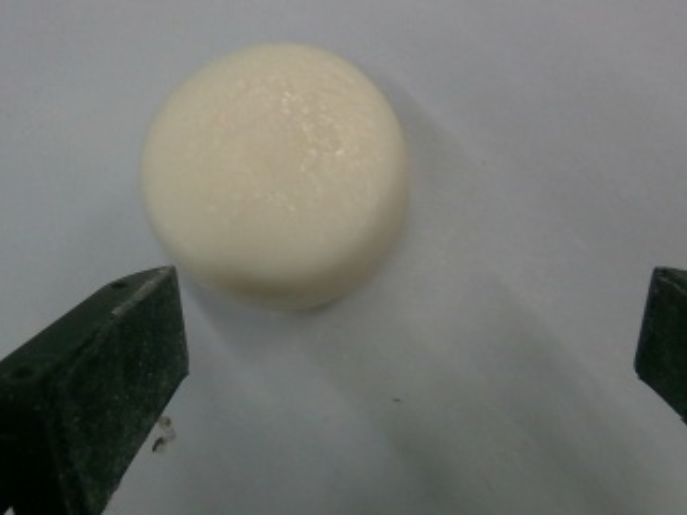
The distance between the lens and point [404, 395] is 12 cm.
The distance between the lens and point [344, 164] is 10 cm.
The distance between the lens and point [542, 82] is 14 cm.
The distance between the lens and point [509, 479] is 12 cm.
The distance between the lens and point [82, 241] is 15 cm.
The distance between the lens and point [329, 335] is 13 cm.
